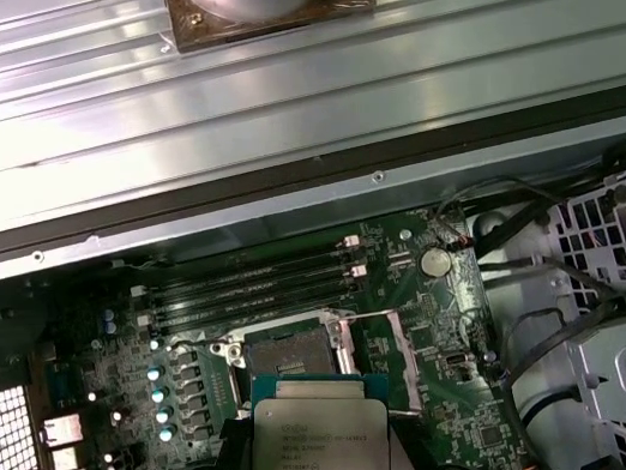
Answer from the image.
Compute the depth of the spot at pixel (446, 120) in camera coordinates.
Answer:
36.2 centimetres
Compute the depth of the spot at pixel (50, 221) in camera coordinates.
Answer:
18.2 centimetres
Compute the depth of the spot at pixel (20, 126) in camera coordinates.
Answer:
36.0 centimetres
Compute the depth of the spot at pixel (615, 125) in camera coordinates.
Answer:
19.3 centimetres
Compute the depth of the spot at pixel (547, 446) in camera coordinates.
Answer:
33.2 centimetres
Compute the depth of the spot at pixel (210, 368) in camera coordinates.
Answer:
32.1 centimetres
